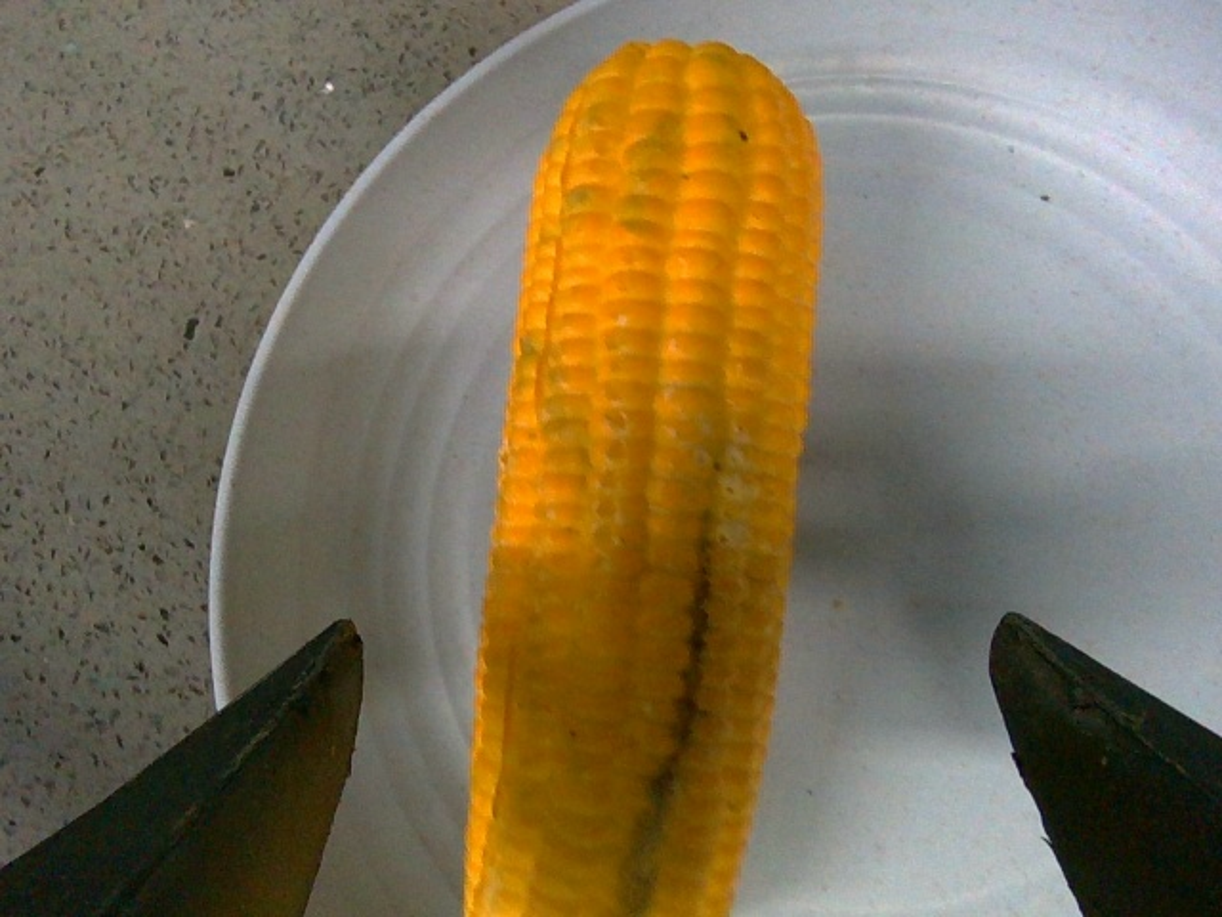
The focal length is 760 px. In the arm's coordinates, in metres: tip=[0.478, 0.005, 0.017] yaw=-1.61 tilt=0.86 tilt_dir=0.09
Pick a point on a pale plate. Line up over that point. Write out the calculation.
Pale plate: pixel (957, 384)
Spot straight below the gripper: (671, 638)
Gap right in the picture ≈ 0.053 m
Gap up in the picture ≈ 0.052 m
Picture right, in the arm's axes = (cos(yaw), sin(yaw)) = (cos(-1.61), sin(-1.61)) = (-0.039, -0.999)
Picture up, in the arm's axes = (-sin(yaw), cos(yaw)) = (0.999, -0.039)
Move = gap right · picture right + gap up · picture up = 0.053 · (-0.039, -0.999) + 0.052 · (0.999, -0.039) = (0.050, -0.055) m
New position = tip + move = (0.478, 0.005) + (0.050, -0.055) = (0.528, -0.050) m
Length of the move = √(0.050² + (-0.055)²) = 0.074 m
Lined up before moving (within 0.02 m)? 0.074 ≥ 0.02, so no
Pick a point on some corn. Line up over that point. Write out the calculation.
Corn: pixel (659, 495)
Spot straight below the gripper: (671, 638)
Gap right in the picture ≈ -0.001 m
Gap up in the picture ≈ 0.018 m
Picture right, in the arm's axes = (cos(yaw), sin(yaw)) = (cos(-1.61), sin(-1.61)) = (-0.039, -0.999)
Picture up, in the arm's axes = (-sin(yaw), cos(yaw)) = (0.999, -0.039)
Move = gap right · picture right + gap up · picture up = -0.001 · (-0.039, -0.999) + 0.018 · (0.999, -0.039) = (0.018, 0.000) m
New position = tip + move = (0.478, 0.005) + (0.018, 0.000) = (0.496, 0.005) m
Length of the move = √(0.018² + 0.000²) = 0.018 m
Lined up before moving (within 0.02 m)? 0.018 < 0.02, so yes
